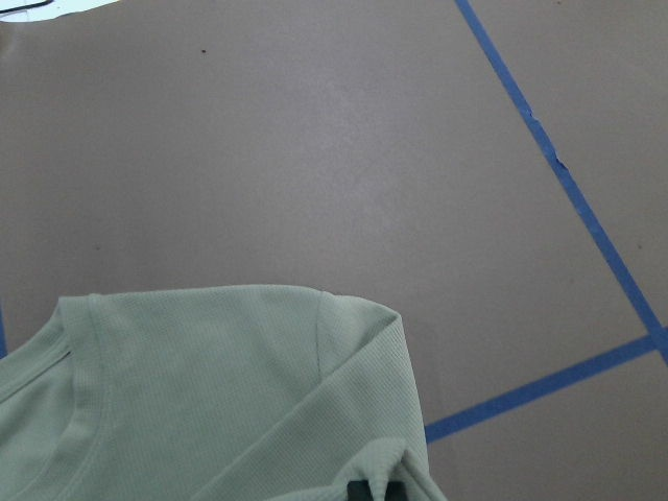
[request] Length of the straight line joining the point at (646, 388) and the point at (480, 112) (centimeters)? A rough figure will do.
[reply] My estimate is 22cm.
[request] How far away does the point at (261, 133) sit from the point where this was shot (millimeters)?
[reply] It's roughly 361mm from the lens.
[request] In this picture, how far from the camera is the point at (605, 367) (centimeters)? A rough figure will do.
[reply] Roughly 30cm from the viewpoint.
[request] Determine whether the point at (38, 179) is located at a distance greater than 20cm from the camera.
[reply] Yes.
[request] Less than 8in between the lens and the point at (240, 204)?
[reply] No.
